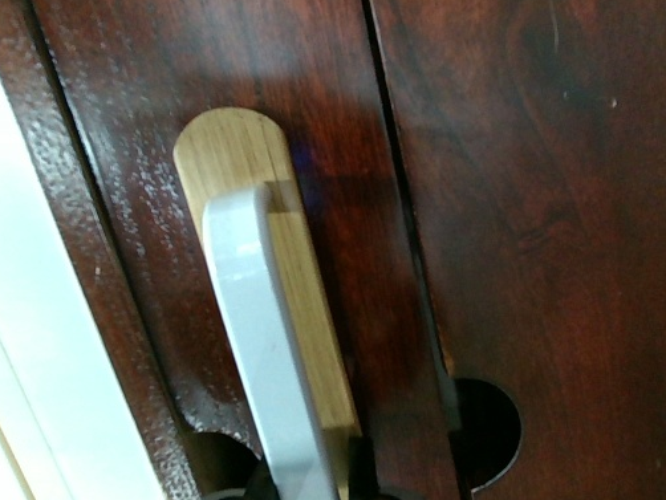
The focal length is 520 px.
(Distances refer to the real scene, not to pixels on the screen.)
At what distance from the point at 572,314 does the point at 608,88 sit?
0.064 meters

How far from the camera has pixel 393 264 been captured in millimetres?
145

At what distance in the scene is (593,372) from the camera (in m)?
0.154

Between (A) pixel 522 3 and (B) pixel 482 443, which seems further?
(B) pixel 482 443

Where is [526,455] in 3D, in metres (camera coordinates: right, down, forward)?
(0.062, 0.066, 0.160)

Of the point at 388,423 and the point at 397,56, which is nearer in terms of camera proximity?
the point at 397,56

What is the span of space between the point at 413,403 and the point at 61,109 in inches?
4.99

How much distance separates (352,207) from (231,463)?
9.2cm

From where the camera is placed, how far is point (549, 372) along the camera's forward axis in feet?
0.504

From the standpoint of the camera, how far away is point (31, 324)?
14.9cm

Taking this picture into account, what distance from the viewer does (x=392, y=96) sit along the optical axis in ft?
0.443

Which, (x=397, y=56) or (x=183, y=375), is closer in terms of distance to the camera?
(x=397, y=56)

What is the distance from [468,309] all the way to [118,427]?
0.112 metres

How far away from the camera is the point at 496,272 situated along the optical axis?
0.146 m

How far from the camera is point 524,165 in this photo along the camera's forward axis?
139 mm

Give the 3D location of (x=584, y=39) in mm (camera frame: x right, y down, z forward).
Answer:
(65, -54, 132)

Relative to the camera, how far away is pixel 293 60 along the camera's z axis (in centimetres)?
13.3

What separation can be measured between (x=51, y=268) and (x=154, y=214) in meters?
0.033

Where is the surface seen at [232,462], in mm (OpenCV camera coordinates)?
(-32, 69, 164)

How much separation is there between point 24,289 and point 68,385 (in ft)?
0.102

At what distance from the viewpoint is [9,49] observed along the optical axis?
131mm
